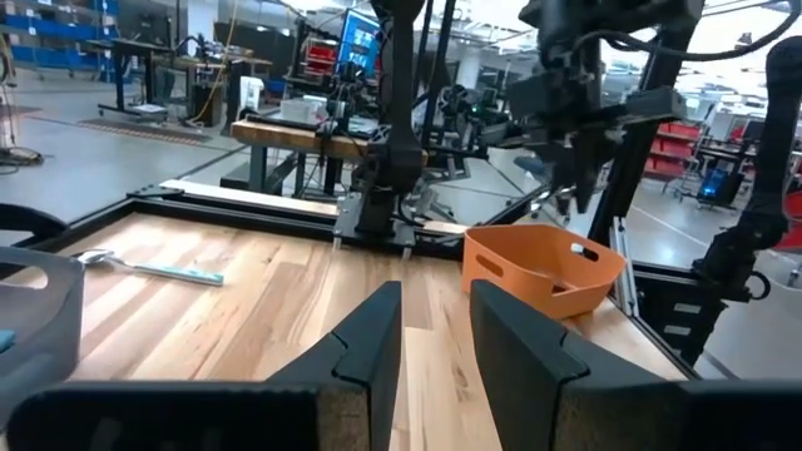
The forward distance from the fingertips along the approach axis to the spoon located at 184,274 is 31.9cm.
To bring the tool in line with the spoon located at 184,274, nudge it left.
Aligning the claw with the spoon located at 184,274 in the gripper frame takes 26.2cm to the left and 15.2cm down.
